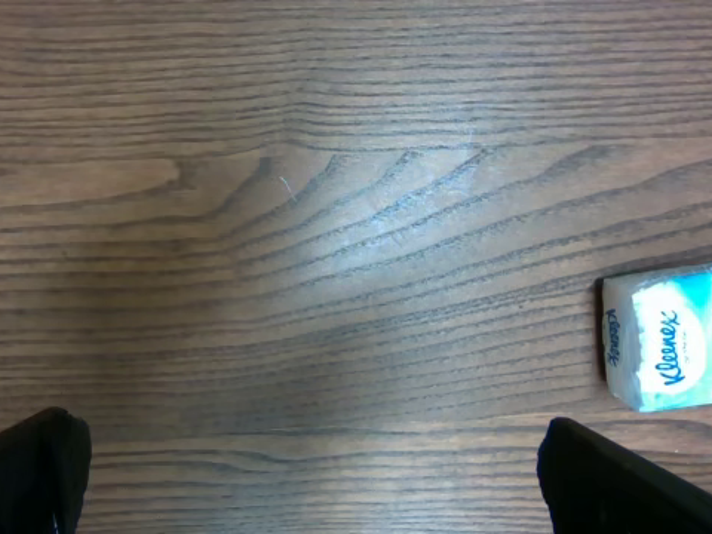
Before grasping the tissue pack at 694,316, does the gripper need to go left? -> No.
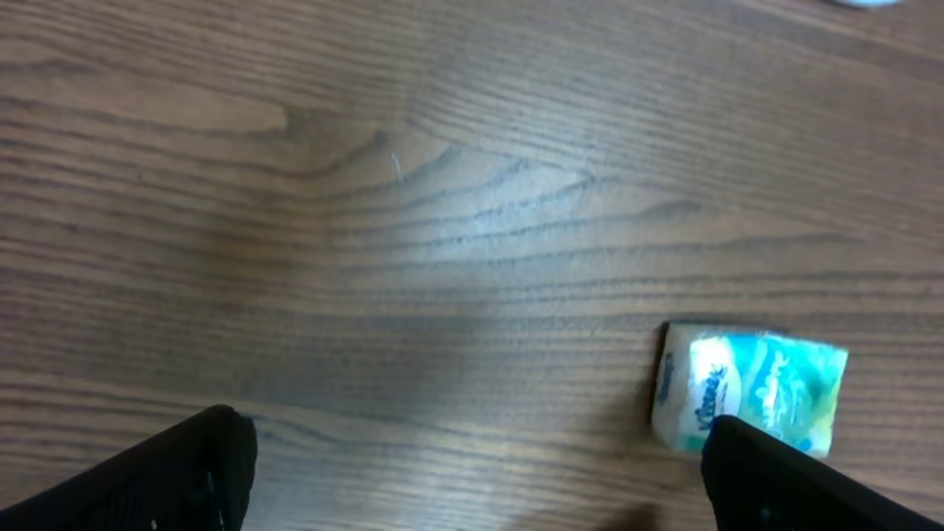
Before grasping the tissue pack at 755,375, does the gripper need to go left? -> No.
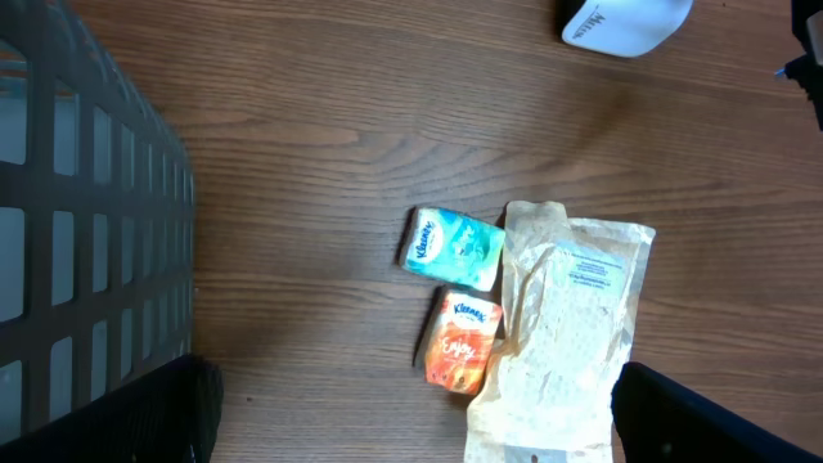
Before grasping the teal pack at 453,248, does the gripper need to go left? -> No.
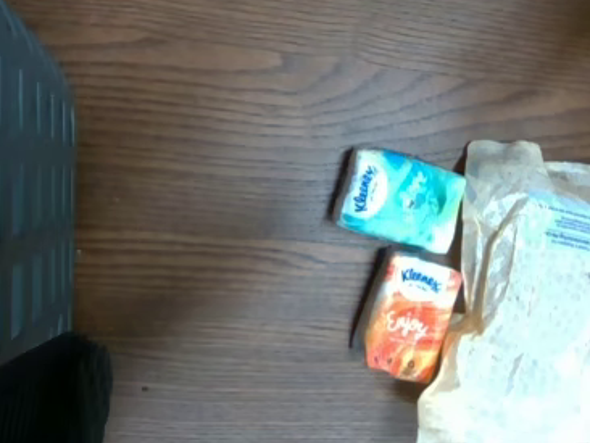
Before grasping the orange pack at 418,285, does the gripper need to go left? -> No.
